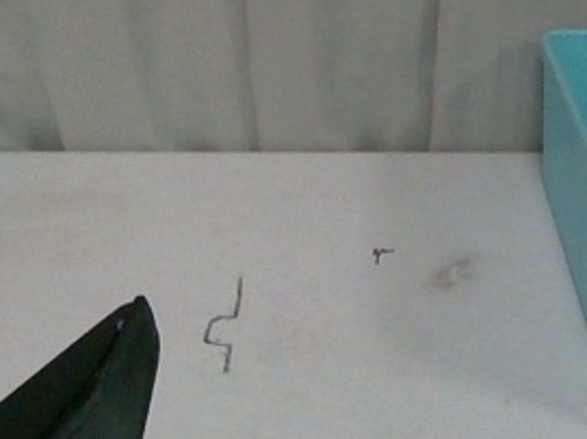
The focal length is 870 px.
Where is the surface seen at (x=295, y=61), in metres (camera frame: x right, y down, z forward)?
(0.002, -0.102, 0.553)

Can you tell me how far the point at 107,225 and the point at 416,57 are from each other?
220 mm

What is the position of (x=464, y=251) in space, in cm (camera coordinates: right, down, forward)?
(10.2, 1.9, 50.9)

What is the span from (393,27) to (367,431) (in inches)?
9.89

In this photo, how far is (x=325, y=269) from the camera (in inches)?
19.93

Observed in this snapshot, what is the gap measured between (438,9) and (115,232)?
24.1cm

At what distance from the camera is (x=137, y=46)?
0.554 metres

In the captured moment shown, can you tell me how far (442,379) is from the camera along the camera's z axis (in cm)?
43.4

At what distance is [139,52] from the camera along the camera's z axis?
0.559 metres

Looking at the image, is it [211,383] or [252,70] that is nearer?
[211,383]

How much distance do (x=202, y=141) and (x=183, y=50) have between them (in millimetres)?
75

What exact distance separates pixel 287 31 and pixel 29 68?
0.575 ft

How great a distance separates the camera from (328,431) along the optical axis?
41.6 cm

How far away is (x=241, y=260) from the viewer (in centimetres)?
51.9

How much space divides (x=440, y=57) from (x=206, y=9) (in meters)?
0.149

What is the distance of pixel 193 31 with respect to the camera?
54.7cm

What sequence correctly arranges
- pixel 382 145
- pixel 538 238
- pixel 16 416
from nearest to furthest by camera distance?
pixel 16 416, pixel 538 238, pixel 382 145

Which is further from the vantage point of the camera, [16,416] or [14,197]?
[14,197]

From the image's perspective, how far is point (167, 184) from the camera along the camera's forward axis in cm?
58.6

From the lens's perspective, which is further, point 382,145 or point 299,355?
point 382,145

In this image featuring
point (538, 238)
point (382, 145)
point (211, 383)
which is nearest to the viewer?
point (211, 383)

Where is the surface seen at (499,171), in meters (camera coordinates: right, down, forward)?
(0.138, -0.032, 0.571)

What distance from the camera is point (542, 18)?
1.678ft
